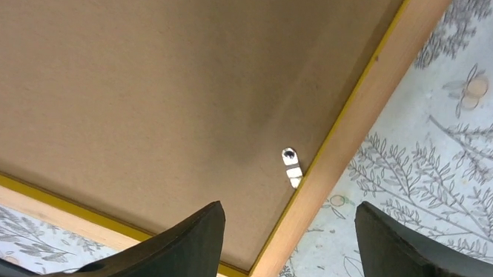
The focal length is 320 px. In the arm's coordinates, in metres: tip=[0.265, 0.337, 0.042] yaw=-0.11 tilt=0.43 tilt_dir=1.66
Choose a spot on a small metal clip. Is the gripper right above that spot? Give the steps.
Small metal clip: pixel (291, 166)
Going straight down, the gripper lands at: (294, 178)
Error right in the image ≈ -0.002 m
Error up in the image ≈ 0.007 m
Image right, in the arm's axes = (cos(yaw), sin(yaw)) = (cos(-0.11), sin(-0.11)) = (0.994, -0.110)
Image up, in the arm's axes = (-sin(yaw), cos(yaw)) = (0.110, 0.994)
Move = error right × image right + error up × image up = -0.002 × (0.994, -0.110) + 0.007 × (0.110, 0.994) = (-0.001, 0.007) m
Target = tip + move = (0.265, 0.337) + (-0.001, 0.007) = (0.264, 0.344) m
Distance to move = √((-0.001)² + 0.007²) = 0.007 m
Lined up (within 0.02 m)? 0.007 < 0.02, so yes
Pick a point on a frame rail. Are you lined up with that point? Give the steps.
Frame rail: pixel (359, 114)
Going straight down, the gripper lands at: (294, 178)
Error right in the image ≈ 0.031 m
Error up in the image ≈ 0.039 m
Image right, in the arm's axes = (cos(yaw), sin(yaw)) = (cos(-0.11), sin(-0.11)) = (0.994, -0.110)
Image up, in the arm's axes = (-sin(yaw), cos(yaw)) = (0.110, 0.994)
Move = error right × image right + error up × image up = 0.031 × (0.994, -0.110) + 0.039 × (0.110, 0.994) = (0.035, 0.035) m
Target = tip + move = (0.265, 0.337) + (0.035, 0.035) = (0.300, 0.372) m
Distance to move = √(0.035² + 0.035²) = 0.049 m
Lined up (within 0.02 m)? 0.049 ≥ 0.02, so no
